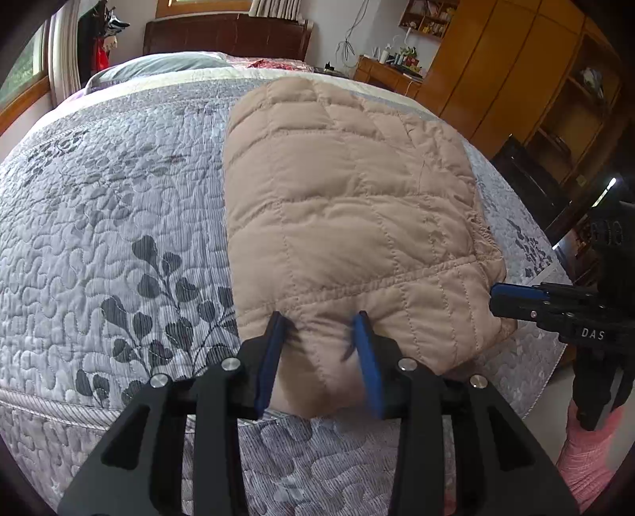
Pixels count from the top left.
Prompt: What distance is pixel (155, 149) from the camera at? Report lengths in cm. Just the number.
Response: 24.7

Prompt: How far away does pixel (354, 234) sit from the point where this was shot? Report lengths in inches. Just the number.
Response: 5.3

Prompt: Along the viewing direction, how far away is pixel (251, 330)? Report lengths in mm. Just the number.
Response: 126

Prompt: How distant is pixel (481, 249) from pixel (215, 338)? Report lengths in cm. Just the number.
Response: 22.2

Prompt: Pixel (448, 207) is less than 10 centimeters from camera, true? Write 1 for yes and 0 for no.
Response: 0

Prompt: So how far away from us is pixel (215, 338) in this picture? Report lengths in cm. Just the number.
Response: 15.4

